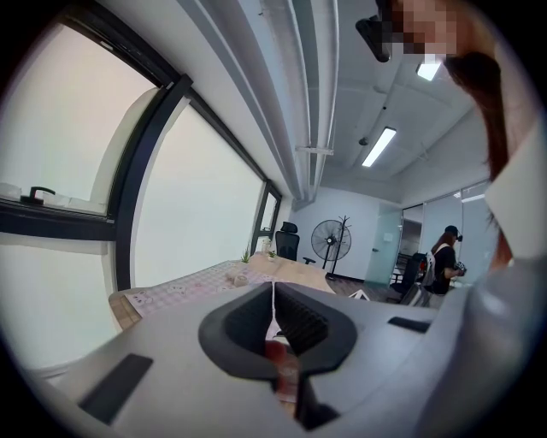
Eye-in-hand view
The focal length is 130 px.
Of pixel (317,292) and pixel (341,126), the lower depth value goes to pixel (317,292).
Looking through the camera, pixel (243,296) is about 3.1 inches away.
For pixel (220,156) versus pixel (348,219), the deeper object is pixel (348,219).
